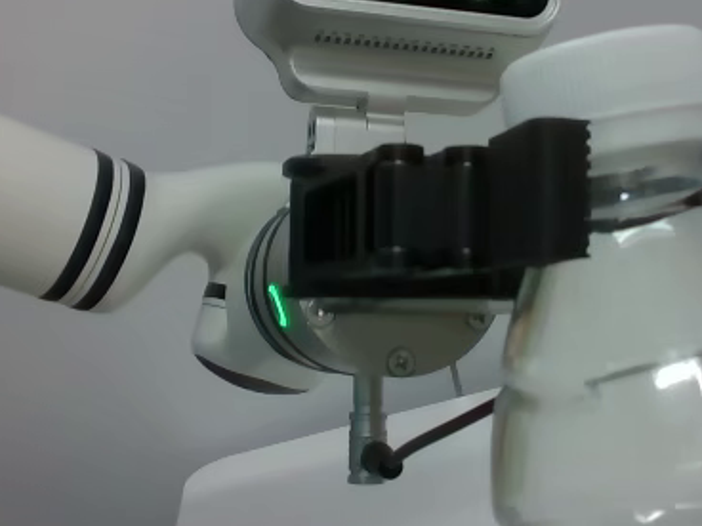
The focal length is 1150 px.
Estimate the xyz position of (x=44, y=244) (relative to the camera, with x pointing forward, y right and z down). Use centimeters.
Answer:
(39.0, -10.0, -0.6)

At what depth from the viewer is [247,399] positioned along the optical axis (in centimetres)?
78.2

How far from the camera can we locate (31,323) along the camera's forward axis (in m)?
0.761

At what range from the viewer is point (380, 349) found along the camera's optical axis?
1.027 feet

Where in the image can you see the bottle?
(689, 464)

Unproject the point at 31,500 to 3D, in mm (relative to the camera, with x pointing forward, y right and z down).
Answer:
(790, -209, 156)

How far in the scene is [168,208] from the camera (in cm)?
40.6

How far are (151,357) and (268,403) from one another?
82mm

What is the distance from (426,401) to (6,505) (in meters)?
0.284

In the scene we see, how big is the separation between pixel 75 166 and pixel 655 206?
9.87 inches

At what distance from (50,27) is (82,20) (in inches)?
0.78

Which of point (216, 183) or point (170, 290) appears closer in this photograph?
point (216, 183)

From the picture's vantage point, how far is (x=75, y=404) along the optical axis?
2.546 feet

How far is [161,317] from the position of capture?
0.766m

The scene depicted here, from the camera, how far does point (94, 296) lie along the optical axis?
0.403 meters

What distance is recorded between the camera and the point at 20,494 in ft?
2.588

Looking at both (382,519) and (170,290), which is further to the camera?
(170,290)
